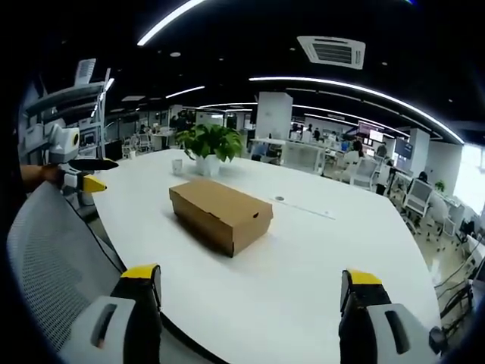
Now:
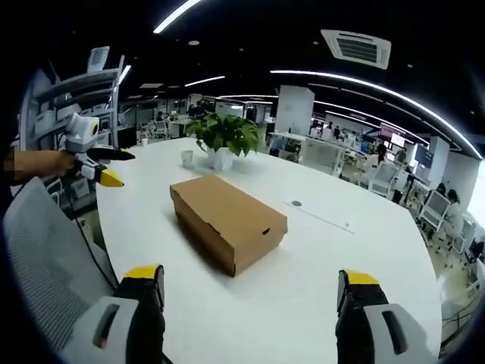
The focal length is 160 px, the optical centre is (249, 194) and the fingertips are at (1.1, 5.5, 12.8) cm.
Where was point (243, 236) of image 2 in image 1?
[238, 219]
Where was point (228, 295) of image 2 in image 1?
[228, 273]
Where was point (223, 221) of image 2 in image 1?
[221, 210]
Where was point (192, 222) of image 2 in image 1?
[192, 216]
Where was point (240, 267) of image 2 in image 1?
[237, 248]
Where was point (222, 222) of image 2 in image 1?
[220, 211]
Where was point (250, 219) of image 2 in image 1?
[242, 208]
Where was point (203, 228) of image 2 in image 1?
[203, 218]
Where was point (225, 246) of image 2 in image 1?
[224, 229]
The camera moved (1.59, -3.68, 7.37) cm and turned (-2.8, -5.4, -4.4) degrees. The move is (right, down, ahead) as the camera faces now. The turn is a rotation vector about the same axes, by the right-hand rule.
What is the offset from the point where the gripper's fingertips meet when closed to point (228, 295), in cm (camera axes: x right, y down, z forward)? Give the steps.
Same point in image 1: (228, 273)
Lens distortion: too large to triangulate
Depth ≈ 25.3 cm
Right of the camera ≈ -3.9 cm
Down from the camera ≈ 18.7 cm
Offset = (right, down, depth) − fingertips = (-3.9, 18.7, 25.3) − (1.1, 5.5, 12.8) = (-5.0, 13.2, 12.5) cm
Is that point where the fingertips would close? no
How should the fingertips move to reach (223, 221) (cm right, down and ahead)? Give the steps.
Same point in image 1: (221, 210)
Lens distortion: small
Corrected for the turn = (221, 210) rotated by (2.8, 5.4, 4.4) degrees = (236, 200)
Disparity in y = 200 − 221 = -21 px
Pixels from centre = 200 − 194 = 6 px
Depth = (focal length × move down − pixels from centre × move ahead) / disparity = (160 × (-3.68) − 6 × 7.37) / (-21) = (-588.8 − 44.22) / (-21) = -633.02 / (-21) = 30.1 cm
Right of the camera = (x − centre x) × depth / focal length = (223 − 249) × 30.1 / 160 = -4.9 cm
Down from the camera = (y − centre y) × depth / focal length = (221 − 194) × 30.1 / 160 = 5.1 cm
Offset = (right, down, depth) − fingertips = (-4.9, 5.1, 30.1) − (1.1, 5.5, 12.8) = (-6.0, -0.4, 17.3) cm
Is that point where the fingertips would close? no
